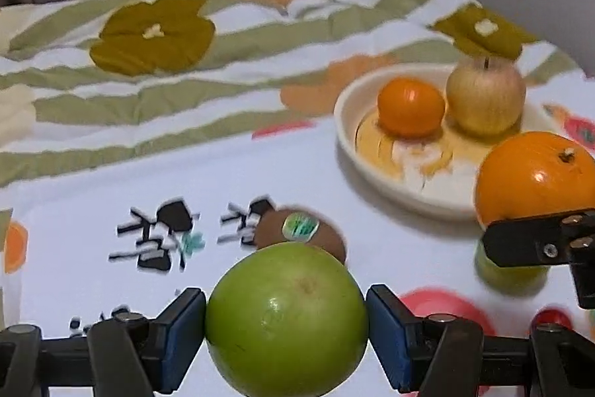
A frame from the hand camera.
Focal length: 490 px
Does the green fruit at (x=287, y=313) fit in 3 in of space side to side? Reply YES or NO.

YES

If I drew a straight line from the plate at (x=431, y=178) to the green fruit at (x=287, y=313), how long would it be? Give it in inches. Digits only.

11.1

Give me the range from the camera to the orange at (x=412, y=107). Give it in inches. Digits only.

15.7

